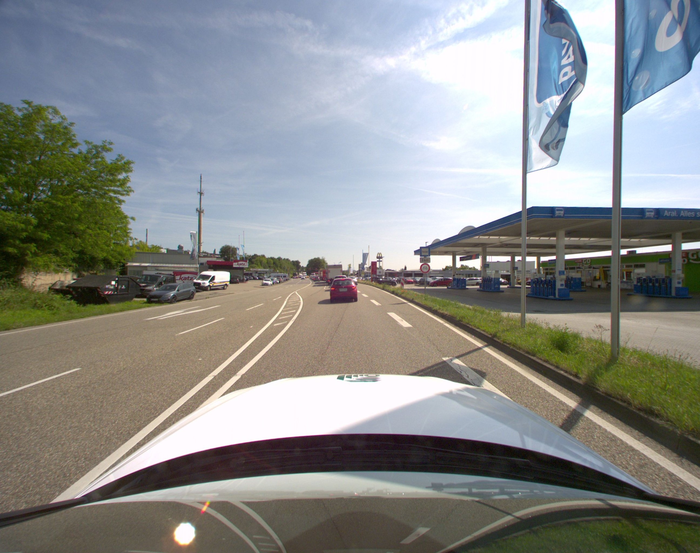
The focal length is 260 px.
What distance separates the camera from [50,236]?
14.3 meters

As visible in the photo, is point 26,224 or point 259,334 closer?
point 259,334

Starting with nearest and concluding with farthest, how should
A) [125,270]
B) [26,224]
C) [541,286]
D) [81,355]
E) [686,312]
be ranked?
[81,355], [686,312], [26,224], [541,286], [125,270]

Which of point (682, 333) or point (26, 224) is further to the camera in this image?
point (26, 224)

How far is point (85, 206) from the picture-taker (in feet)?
54.6

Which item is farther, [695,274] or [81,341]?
[695,274]

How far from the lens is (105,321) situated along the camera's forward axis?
11487 millimetres

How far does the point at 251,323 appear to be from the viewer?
950 centimetres

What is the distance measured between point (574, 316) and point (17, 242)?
27310 millimetres

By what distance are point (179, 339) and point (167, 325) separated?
3163 mm

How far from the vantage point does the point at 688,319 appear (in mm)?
10297

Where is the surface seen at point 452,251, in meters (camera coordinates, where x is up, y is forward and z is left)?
(3.18, 36.38, -13.60)

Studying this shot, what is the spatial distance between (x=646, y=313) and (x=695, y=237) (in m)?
19.7

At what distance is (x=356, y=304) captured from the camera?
47.1 feet

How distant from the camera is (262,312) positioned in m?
12.6

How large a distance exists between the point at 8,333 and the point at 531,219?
2460 centimetres

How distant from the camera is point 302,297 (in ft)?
70.4

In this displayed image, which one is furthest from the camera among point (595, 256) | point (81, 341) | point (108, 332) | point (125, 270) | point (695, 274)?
point (125, 270)

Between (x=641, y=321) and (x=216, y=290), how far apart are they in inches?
1532

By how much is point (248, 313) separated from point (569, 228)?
2140cm

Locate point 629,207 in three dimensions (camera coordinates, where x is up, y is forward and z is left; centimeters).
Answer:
(390, 1530, -1604)

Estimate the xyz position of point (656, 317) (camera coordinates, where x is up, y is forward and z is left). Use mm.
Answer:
(-1756, 10917, -12555)

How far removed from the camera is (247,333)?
24.4 feet
